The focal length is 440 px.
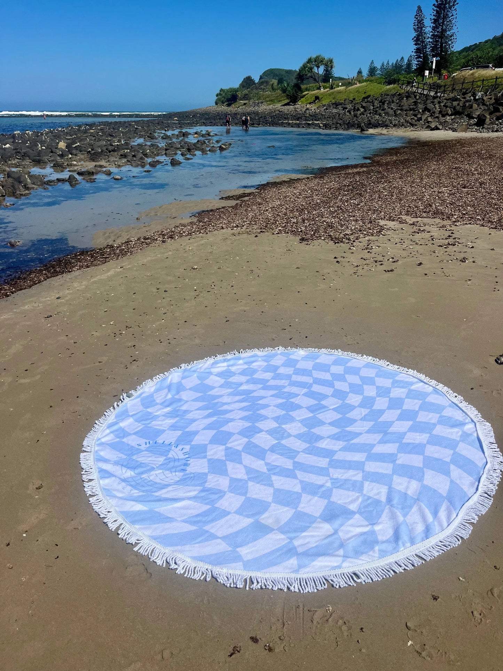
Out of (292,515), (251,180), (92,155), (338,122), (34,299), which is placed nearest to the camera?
(292,515)

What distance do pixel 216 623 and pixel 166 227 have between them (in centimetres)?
1095

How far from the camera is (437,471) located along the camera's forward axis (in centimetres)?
341

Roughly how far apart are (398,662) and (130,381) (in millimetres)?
3880

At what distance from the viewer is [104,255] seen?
402 inches

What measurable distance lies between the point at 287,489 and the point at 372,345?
2911 mm

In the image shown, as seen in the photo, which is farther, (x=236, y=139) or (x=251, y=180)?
(x=236, y=139)

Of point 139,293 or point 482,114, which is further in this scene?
point 482,114

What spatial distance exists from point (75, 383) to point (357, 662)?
164 inches

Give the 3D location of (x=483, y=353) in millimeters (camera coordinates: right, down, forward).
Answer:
(2854, 218, 5355)

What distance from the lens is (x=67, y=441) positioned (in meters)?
4.39

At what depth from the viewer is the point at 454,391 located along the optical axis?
4.68m

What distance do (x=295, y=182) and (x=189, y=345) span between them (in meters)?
13.3

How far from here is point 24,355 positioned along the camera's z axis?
6039 millimetres

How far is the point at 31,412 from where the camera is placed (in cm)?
487

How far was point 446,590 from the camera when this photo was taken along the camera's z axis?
2773 mm

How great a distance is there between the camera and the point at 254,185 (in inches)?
701

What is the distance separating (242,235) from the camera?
10461 mm

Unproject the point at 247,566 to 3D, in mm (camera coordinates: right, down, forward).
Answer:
(-25, 1529, 2887)

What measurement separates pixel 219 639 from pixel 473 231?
31.0 ft

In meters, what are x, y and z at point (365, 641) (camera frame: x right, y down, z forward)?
(0.66, 1.78, 2.53)

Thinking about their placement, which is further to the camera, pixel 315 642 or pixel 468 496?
pixel 468 496

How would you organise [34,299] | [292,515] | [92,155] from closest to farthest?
[292,515] < [34,299] < [92,155]
